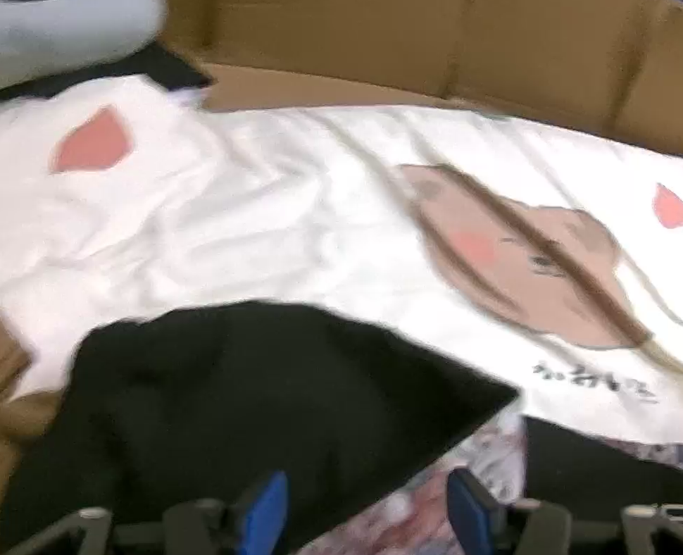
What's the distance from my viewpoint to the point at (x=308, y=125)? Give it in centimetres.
48.9 cm
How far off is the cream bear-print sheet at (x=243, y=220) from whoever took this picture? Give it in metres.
0.401 m
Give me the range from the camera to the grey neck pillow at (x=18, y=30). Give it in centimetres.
35.1 cm
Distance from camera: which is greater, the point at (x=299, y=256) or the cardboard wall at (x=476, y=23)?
the cardboard wall at (x=476, y=23)
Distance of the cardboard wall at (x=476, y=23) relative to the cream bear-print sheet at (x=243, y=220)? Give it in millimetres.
361 mm
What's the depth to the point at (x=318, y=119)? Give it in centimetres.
49.7 cm
